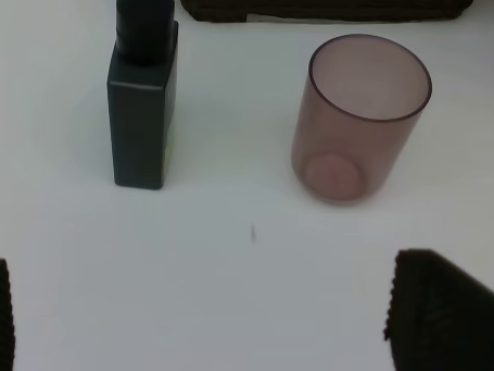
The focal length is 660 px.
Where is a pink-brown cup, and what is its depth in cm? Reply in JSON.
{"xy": [368, 88], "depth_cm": 41.1}
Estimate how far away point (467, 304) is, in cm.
9.6
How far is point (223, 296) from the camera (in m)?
0.394
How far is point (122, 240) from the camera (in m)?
0.416
